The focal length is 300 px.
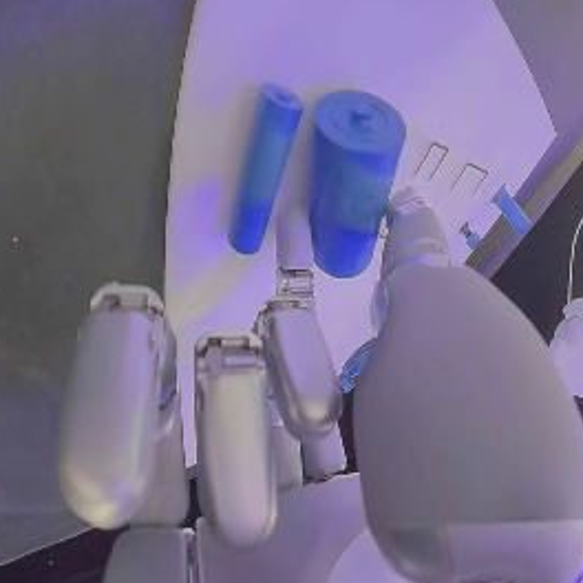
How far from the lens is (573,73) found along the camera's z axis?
0.175m

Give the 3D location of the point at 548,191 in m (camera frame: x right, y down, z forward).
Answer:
(0.485, -0.164, 0.422)

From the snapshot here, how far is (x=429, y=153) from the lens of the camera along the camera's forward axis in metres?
0.138

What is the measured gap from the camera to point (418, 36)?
99 mm

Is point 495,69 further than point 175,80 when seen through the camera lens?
Yes

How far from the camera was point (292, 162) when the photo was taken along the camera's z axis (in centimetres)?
11.8

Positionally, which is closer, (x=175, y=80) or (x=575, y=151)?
(x=175, y=80)

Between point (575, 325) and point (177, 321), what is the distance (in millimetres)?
420

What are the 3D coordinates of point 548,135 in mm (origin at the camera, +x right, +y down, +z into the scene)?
(284, -149, 239)

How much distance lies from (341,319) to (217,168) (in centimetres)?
17.4

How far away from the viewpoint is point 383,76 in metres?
0.106

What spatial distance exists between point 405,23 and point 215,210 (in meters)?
0.094

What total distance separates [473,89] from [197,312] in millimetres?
179

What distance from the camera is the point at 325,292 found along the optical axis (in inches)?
8.04

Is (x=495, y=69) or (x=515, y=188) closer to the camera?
(x=495, y=69)

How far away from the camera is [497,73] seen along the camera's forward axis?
0.439 ft

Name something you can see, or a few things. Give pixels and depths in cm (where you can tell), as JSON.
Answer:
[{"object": "board", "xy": [361, 20], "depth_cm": 8.6}, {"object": "thick blue cylinder", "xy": [358, 177]}]

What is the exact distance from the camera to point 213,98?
3.36 inches
